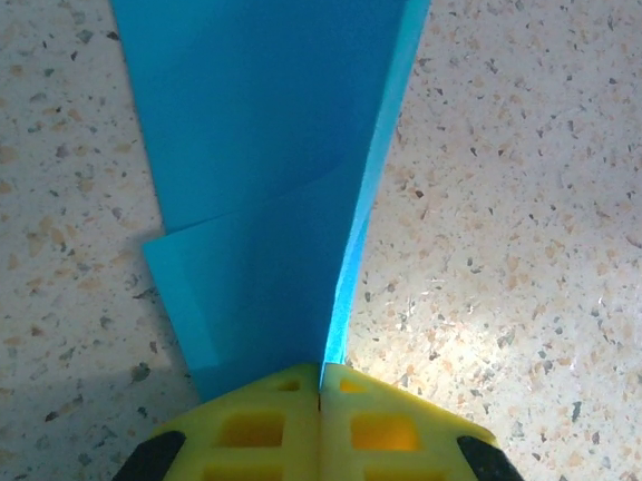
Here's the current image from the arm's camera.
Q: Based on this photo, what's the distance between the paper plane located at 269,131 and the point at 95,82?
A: I'd say 1.5 inches.
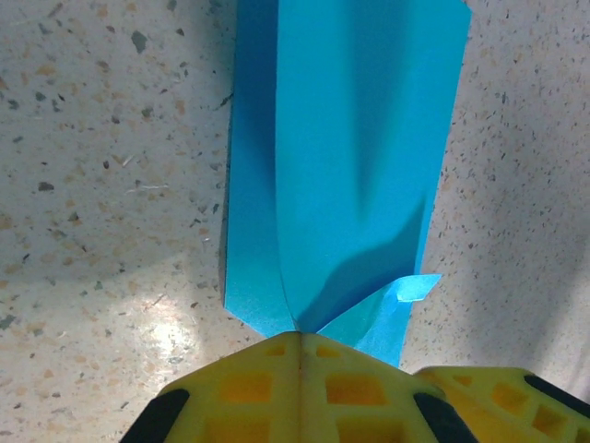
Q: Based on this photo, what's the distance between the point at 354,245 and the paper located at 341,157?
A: I'd say 1.4 inches.
